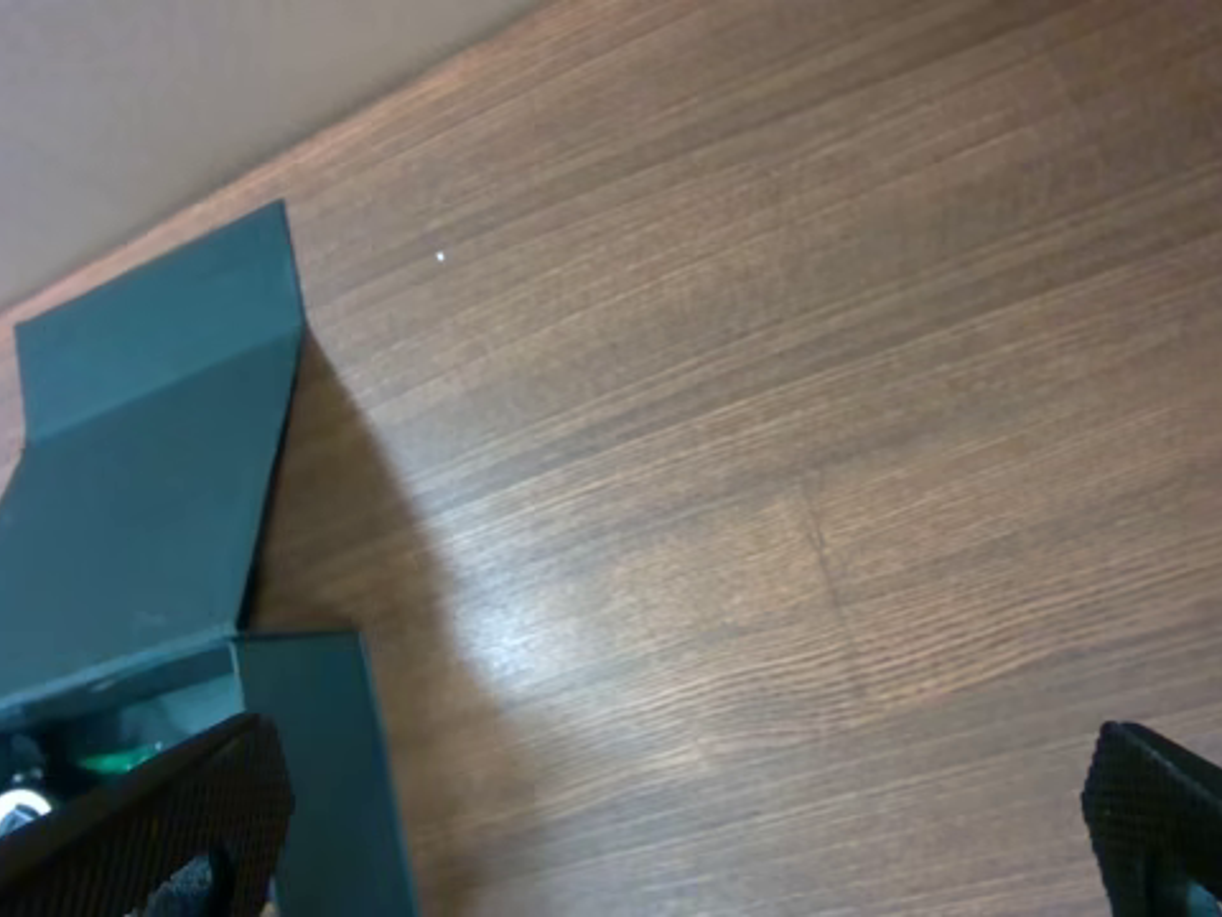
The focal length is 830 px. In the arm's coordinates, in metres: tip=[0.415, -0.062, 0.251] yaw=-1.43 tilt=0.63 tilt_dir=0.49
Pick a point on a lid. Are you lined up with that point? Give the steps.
Lid: pixel (100, 589)
Where the gripper would land if lowered straight down: (840, 637)
Offset right in the image ≈ -0.333 m
Offset up in the image ≈ 0.016 m
Image right, in the arm's axes = (cos(yaw), sin(yaw)) = (cos(-1.43), sin(-1.43)) = (0.140, -0.990)
Image up, in the arm's axes = (-sin(yaw), cos(yaw)) = (0.990, 0.140)
Move = offset right × image right + offset up × image up = -0.333 × (0.140, -0.990) + 0.016 × (0.990, 0.140) = (-0.031, 0.332) m
New position = tip + move = (0.415, -0.062) + (-0.031, 0.332) = (0.384, 0.270) m
Length of the move = √((-0.031)² + 0.332²) = 0.333 m
Lined up (within 0.02 m)? 0.333 ≥ 0.02, so no
